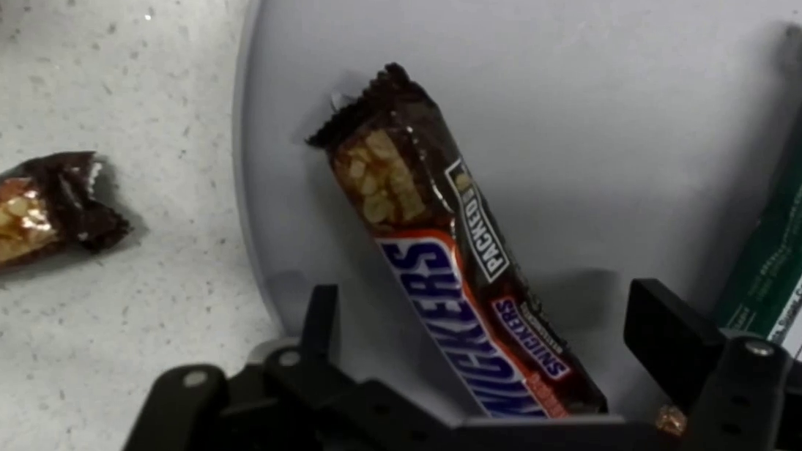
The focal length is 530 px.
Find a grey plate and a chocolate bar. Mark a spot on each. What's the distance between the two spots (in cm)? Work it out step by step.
Grey plate: at (617, 92), depth ≈ 15.3 cm
Chocolate bar: at (409, 185), depth ≈ 14.2 cm
Offset in the image plane ≈ 6.6 cm
Depth offset = 15.3 − 14.2 = 1.1 cm
Distance = √(offset in the image plane² + depth offset²) = √(6.6² + 1.1²) = 6.7 cm
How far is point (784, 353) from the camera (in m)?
0.11
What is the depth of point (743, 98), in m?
0.15
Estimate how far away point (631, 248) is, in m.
0.17
